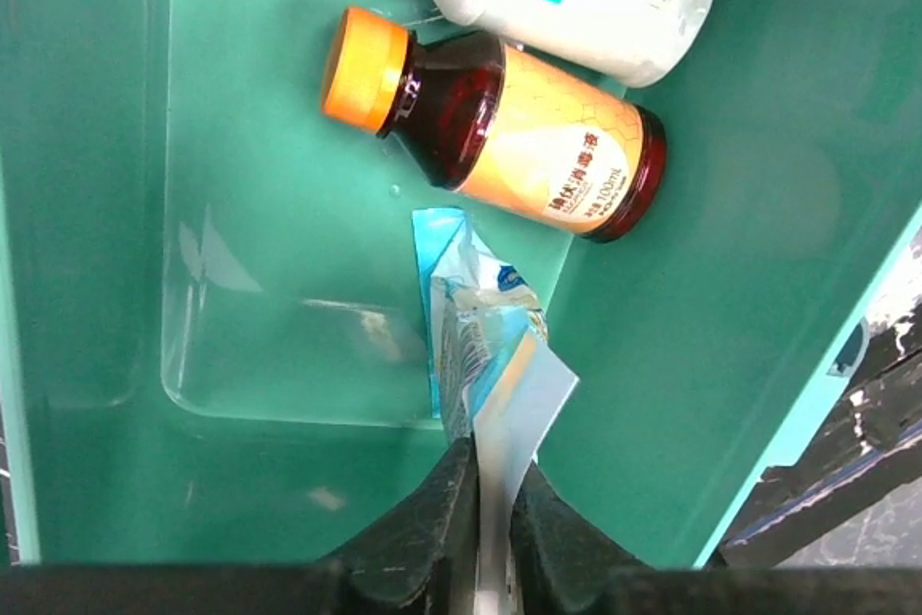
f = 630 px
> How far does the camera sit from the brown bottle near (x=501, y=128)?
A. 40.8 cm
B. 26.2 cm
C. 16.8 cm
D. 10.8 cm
C
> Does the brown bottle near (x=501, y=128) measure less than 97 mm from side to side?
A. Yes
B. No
A
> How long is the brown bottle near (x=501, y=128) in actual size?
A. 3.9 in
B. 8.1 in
A
